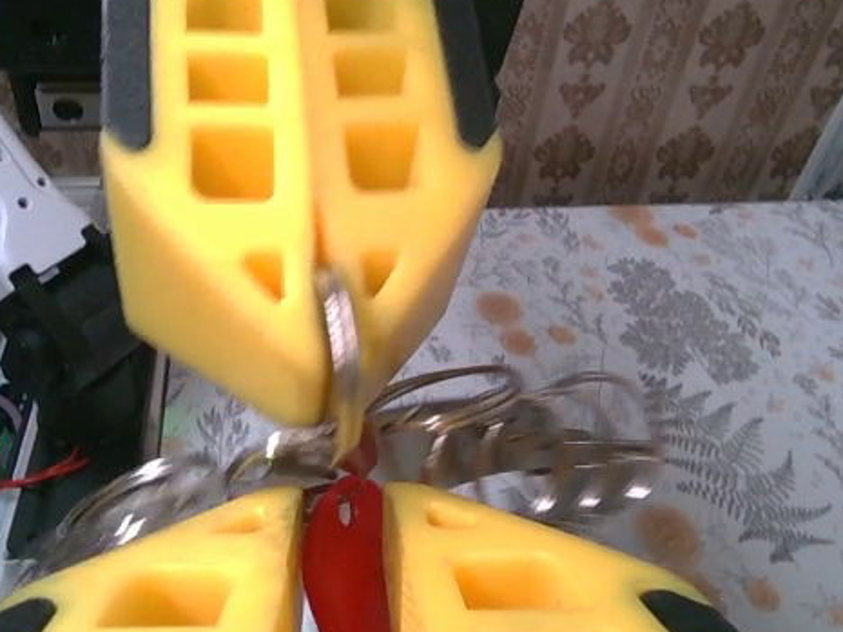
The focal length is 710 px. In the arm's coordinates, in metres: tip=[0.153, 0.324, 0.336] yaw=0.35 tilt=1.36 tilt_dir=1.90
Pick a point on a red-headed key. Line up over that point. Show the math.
Red-headed key: pixel (345, 587)
Going straight down, the gripper lands at: (346, 517)
Error right in the picture ≈ -0.001 m
Error up in the picture ≈ -0.007 m
Picture right, in the arm's axes = (cos(yaw), sin(yaw)) = (cos(0.35), sin(0.35)) = (0.939, 0.343)
Picture up, in the arm's axes = (-sin(yaw), cos(yaw)) = (-0.343, 0.939)
Move = error right · picture right + error up · picture up = -0.001 · (0.939, 0.343) + (-0.007) · (-0.343, 0.939) = (0.001, -0.007) m
New position = tip + move = (0.153, 0.324) + (0.001, -0.007) = (0.154, 0.317) m
Length of the move = √(0.001² + (-0.007)²) = 0.007 m
Lined up to begin with (within 0.02 m)? 0.007 < 0.02, so yes
